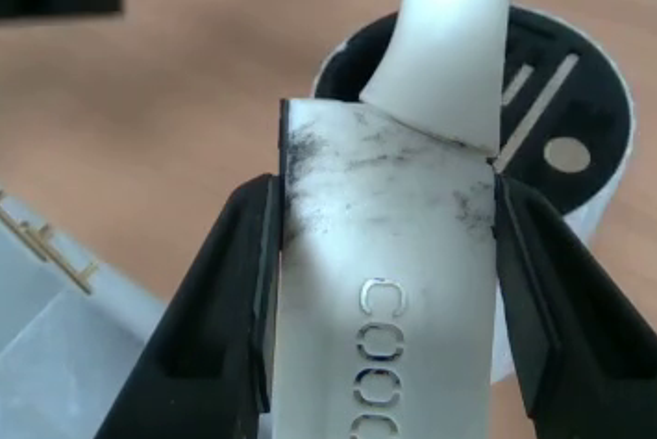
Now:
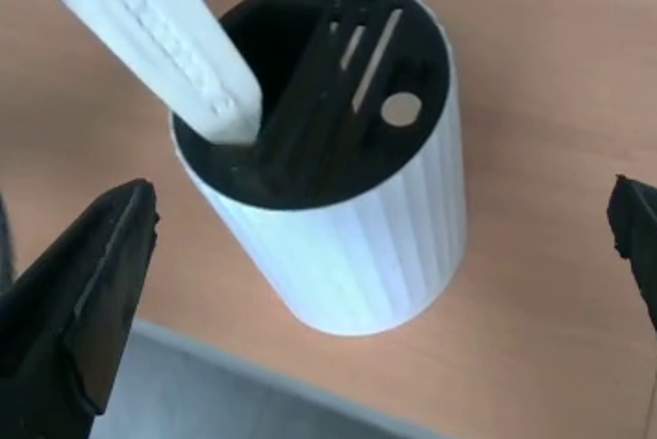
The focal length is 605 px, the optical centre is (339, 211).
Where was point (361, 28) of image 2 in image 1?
[529, 68]
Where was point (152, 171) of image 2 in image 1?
[230, 167]
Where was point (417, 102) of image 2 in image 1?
[586, 153]
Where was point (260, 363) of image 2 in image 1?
hidden
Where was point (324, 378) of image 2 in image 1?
hidden
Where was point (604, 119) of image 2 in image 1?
out of view
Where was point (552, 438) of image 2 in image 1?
out of view
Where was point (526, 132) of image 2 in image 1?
[631, 224]
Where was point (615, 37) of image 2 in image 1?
out of view
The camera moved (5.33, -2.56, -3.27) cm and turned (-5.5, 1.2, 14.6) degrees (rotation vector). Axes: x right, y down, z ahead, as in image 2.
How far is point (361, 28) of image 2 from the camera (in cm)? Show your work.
In image 1: (529, 68)
Lens distortion: small
With the camera's turn undone = (529, 68) rotated by (5.5, -1.2, -14.6) degrees = (470, -37)
Shift in x = 470 - 361 = 109 px
Pixels from centre = 470 - 339 = 131 px
Depth = (focal length * move right - pixels from centre * move ahead) / shift = (605 * 5.33 - 131 * (-3.27)) / 109 = (3224.65 - (-428.37)) / 109 = 3653.02 / 109 = 33.5 cm
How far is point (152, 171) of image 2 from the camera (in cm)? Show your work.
In image 1: (230, 167)
Lens distortion: small
With the camera's turn undone = (230, 167) rotated by (5.5, -1.2, -14.6) degrees = (201, 139)
Shift in x = 201 - 152 = 49 px
Pixels from centre = 201 - 339 = -138 px
Depth = (focal length * move right - pixels from centre * move ahead) / shift = (605 * 5.33 - (-138) * (-3.27)) / 49 = (3224.65 - 451.26) / 49 = 2773.39 / 49 = 56.6 cm
